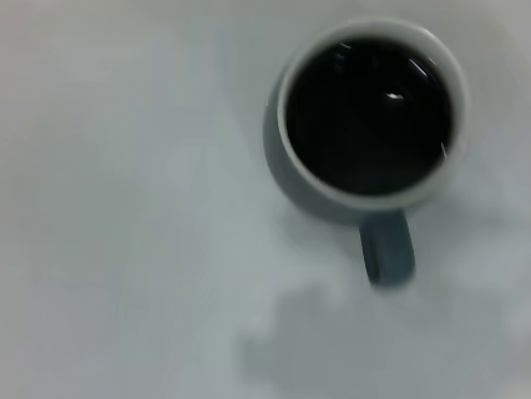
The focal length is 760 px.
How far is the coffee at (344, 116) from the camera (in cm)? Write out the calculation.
Real size ≈ 7.6 cm
Edges: (286, 116), (451, 116)
Size in the image = 451 - 286 = 165 px
Depth = focal length * real size / size in the image = 760 * 7.6 / 165 = 35.0 cm
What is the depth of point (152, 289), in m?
0.418
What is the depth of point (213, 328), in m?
0.419
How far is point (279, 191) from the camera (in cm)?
41.6
